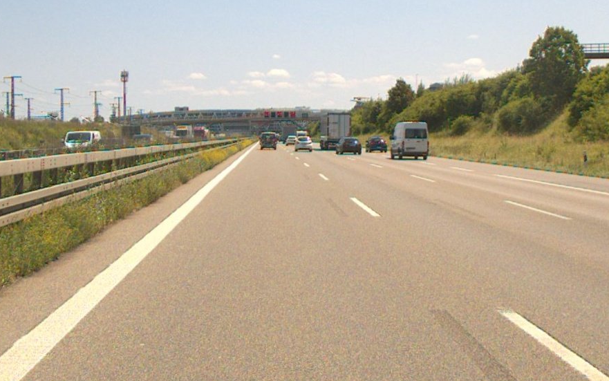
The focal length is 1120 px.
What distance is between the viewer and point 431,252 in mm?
14987

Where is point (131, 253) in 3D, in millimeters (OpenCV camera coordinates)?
(-2240, 773, 14483)

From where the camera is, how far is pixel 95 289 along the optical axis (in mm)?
11138

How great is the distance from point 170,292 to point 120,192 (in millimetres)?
10925

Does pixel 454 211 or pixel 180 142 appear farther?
pixel 180 142

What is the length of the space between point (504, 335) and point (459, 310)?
3.85 ft

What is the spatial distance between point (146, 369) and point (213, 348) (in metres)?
0.77

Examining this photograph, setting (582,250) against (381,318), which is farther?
(582,250)

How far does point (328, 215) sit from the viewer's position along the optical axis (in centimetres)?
2155

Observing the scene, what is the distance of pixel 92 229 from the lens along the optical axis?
631 inches

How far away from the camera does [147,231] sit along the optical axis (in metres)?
17.5

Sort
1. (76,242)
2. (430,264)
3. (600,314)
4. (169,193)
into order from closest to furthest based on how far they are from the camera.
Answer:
(600,314) → (430,264) → (76,242) → (169,193)

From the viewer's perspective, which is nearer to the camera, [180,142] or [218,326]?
[218,326]

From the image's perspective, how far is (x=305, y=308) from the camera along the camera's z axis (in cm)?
1013

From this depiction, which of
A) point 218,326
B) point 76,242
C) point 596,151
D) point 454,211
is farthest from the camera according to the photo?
point 596,151

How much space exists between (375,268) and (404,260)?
0.99 metres

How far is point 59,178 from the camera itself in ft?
60.9

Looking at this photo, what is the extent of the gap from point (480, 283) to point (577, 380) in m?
4.68

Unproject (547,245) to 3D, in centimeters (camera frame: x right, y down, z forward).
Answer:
(346, 75, 1602)

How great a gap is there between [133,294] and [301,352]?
3.16 m

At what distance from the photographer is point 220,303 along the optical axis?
10455mm

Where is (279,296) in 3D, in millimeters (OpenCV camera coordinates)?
(-239, 962, 10770)

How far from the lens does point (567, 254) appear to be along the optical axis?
14813 mm
